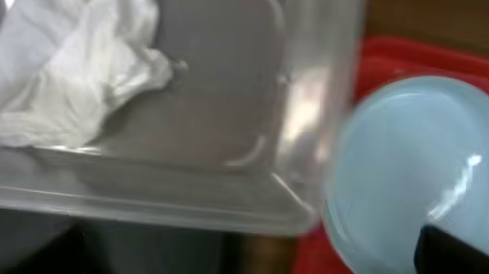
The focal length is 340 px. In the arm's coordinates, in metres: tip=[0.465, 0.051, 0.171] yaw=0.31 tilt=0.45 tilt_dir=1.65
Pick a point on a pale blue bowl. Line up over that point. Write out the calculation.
Pale blue bowl: at (426, 168)
Spot straight below the gripper: (227, 159)
Error right in the image: about 0.171 m
Error up in the image: about -0.008 m
Image right, in the arm's axes = (cos(yaw), sin(yaw)) = (cos(0.31), sin(0.31)) = (0.952, 0.305)
Image up, in the arm's axes = (-sin(yaw), cos(yaw)) = (-0.305, 0.952)
Move = error right * image right + error up * image up = 0.171 * (0.952, 0.305) + (-0.008) * (-0.305, 0.952) = (0.165, 0.045) m
New position = tip + move = (0.465, 0.051) + (0.165, 0.045) = (0.630, 0.096) m
Length of the move = sqrt(0.165^2 + 0.045^2) = 0.171 m
Lined up before moving (within 0.02 m)? 0.171 >= 0.02, so no
